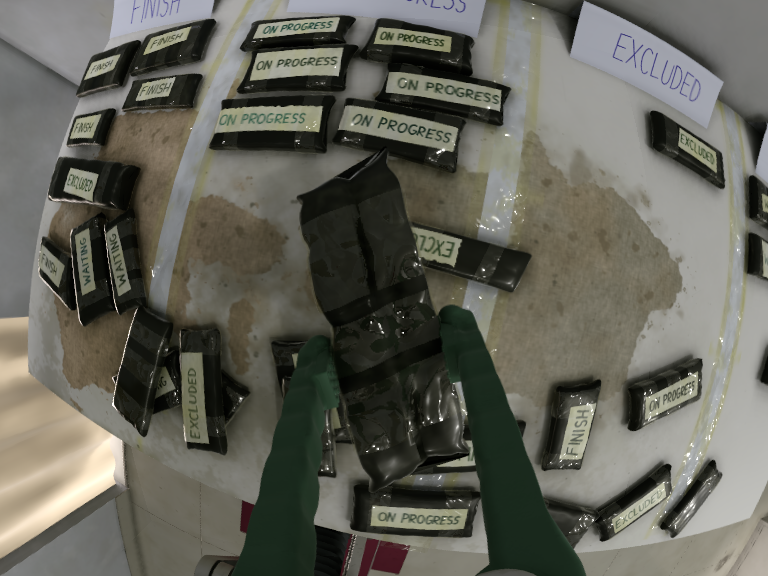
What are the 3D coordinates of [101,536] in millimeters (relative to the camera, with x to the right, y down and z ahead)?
(-1223, 1076, 842)

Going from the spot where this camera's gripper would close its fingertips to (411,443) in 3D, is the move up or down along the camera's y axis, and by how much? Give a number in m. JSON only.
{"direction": "down", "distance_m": 0.043}

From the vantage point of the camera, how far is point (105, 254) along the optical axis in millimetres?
282

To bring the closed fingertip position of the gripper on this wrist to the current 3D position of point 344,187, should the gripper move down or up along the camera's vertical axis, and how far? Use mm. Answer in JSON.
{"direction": "up", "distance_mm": 75}

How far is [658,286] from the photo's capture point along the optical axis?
264 mm

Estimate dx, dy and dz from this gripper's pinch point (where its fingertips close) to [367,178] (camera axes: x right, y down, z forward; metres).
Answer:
(-0.010, -0.081, -0.013)

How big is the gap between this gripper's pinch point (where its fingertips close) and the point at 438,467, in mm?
156

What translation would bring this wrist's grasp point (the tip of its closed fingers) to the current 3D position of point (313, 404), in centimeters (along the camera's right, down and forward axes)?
(-2.7, 1.3, -5.4)

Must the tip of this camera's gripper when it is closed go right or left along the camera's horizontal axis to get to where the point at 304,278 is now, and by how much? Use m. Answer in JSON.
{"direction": "left", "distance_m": 0.068}

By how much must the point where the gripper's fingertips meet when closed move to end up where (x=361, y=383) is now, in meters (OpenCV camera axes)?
(-0.012, 0.015, -0.018)

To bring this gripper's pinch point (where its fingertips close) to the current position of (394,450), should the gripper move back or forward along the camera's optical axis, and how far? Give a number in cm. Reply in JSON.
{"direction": "back", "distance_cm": 2.4}

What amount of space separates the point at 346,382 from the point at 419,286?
2.20 inches

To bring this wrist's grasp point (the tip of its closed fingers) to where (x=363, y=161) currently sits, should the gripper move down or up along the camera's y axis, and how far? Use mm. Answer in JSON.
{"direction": "up", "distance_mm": 93}

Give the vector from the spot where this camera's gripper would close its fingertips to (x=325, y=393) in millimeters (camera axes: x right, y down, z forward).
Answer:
(-26, 15, -34)

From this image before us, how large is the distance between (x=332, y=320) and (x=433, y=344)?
48mm

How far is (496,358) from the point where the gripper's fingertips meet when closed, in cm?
14.0

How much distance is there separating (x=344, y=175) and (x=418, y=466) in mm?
154

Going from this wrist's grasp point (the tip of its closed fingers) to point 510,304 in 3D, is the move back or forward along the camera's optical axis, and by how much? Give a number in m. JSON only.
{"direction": "forward", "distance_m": 0.101}

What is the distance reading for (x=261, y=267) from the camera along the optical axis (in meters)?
0.284

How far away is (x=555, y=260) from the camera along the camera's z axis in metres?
0.271
